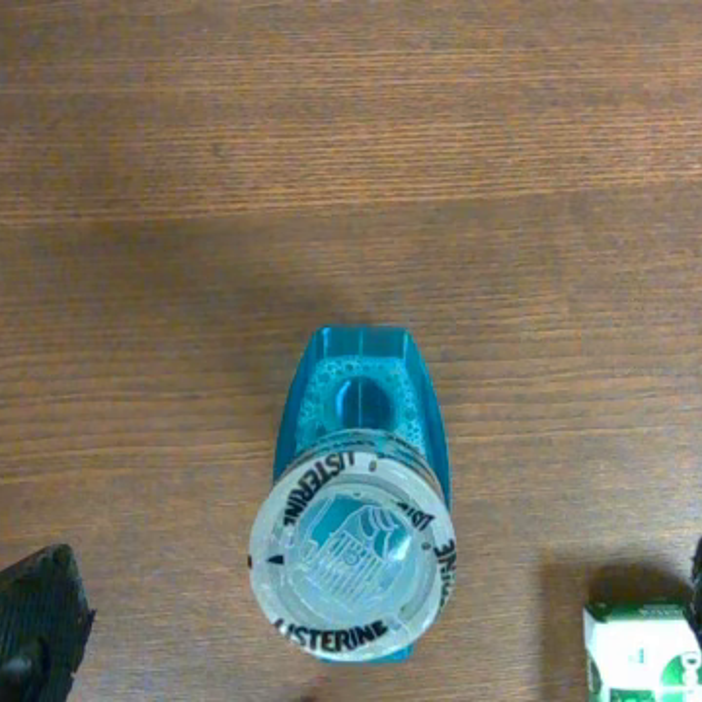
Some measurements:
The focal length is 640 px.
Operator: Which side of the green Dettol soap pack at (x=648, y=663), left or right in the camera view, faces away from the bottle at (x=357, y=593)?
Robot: Right.
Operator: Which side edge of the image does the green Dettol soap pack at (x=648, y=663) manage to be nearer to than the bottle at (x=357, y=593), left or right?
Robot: Right.
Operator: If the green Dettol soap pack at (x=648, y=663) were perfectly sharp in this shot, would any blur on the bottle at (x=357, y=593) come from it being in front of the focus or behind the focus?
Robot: In front of the focus.
